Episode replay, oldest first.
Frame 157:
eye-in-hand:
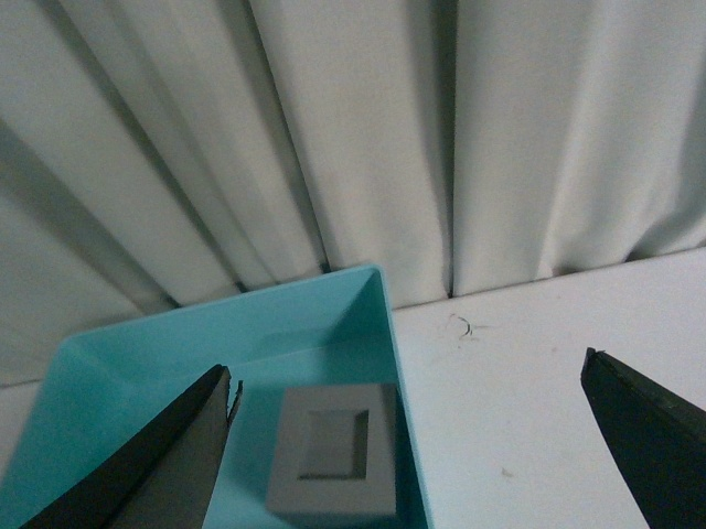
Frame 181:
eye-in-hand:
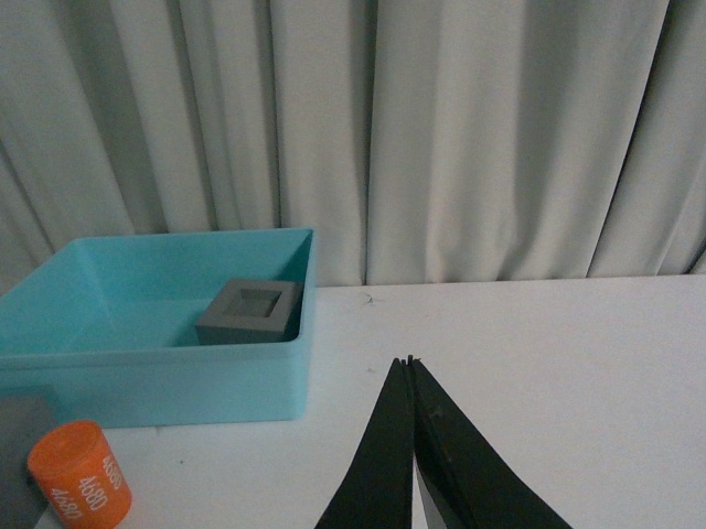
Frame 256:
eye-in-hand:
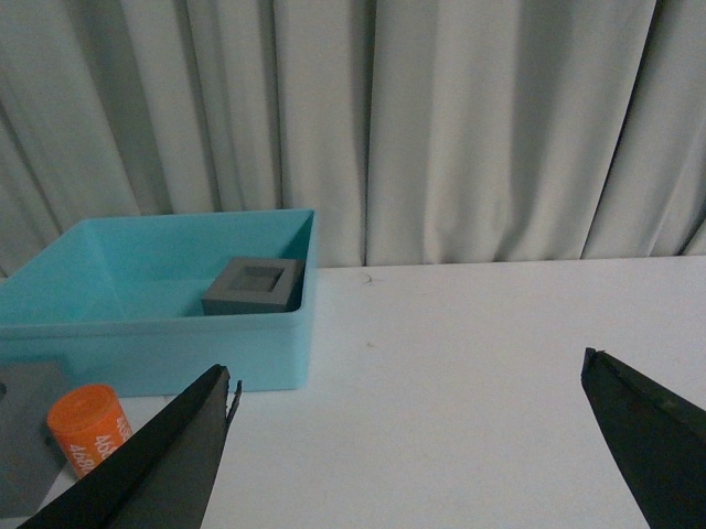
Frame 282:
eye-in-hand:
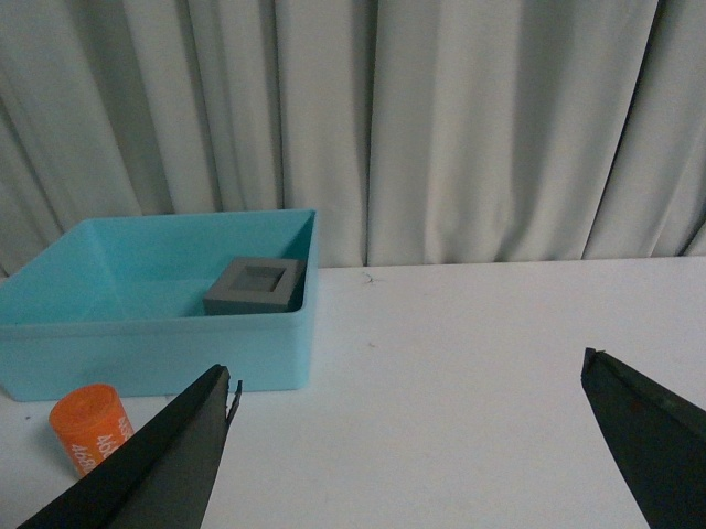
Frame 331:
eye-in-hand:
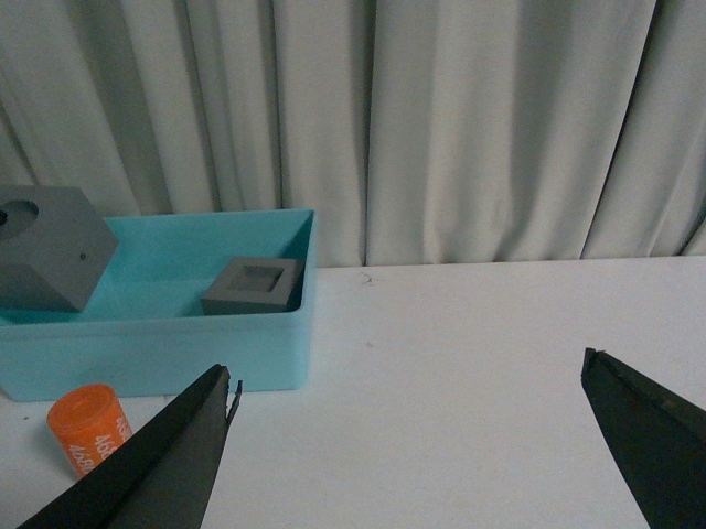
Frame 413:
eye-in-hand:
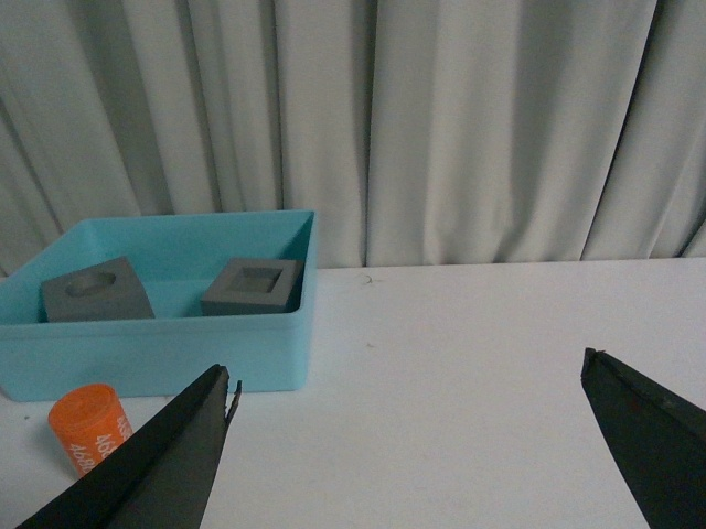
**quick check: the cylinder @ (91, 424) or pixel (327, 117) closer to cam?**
The cylinder @ (91, 424).

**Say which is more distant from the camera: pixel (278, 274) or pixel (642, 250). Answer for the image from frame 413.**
Pixel (642, 250).

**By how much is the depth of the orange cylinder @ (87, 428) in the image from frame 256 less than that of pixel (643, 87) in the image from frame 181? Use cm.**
14.8 centimeters.

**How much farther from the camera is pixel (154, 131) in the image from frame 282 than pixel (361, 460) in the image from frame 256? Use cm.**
15.1 centimeters.

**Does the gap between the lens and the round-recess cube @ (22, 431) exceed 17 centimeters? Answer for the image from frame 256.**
Yes.

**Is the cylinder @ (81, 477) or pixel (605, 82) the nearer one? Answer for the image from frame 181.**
The cylinder @ (81, 477).

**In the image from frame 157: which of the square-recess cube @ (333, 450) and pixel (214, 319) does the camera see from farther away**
Pixel (214, 319).

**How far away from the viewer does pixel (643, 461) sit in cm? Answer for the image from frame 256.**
8.2 centimeters.

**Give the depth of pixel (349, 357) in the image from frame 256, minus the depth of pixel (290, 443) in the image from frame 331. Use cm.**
9.4 centimeters.

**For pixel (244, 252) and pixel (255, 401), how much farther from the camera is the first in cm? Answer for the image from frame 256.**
17.3 centimeters.

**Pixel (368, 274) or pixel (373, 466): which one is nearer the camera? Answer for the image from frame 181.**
Pixel (373, 466).

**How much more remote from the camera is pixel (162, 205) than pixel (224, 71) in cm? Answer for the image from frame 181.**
8.9 centimeters.

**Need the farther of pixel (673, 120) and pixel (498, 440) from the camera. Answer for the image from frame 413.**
Pixel (673, 120).

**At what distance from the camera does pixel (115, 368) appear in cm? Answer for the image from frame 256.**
42.0 centimeters.

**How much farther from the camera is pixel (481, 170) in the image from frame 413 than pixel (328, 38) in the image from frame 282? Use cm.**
9.3 centimeters.

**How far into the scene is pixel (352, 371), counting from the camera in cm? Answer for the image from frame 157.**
42.8 centimeters.

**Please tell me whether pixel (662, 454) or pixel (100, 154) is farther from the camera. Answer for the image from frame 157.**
Pixel (100, 154).

